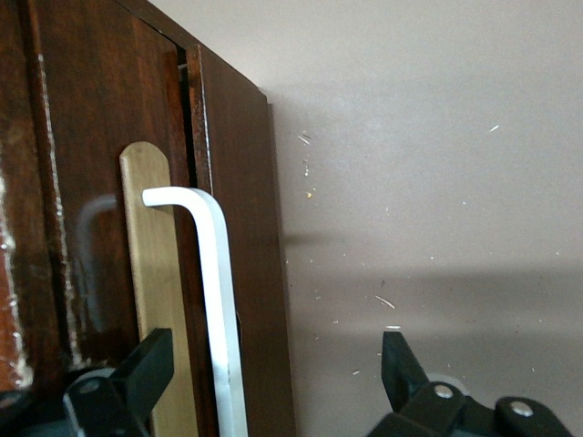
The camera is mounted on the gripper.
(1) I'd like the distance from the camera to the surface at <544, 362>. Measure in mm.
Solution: 250 mm
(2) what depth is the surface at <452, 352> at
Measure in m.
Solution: 0.268 m
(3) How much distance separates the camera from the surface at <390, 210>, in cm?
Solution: 27.2 cm
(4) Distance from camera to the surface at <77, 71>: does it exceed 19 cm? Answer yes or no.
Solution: No
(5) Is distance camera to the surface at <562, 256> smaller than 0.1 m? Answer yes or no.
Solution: No
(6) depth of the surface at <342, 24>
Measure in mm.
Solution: 272 mm
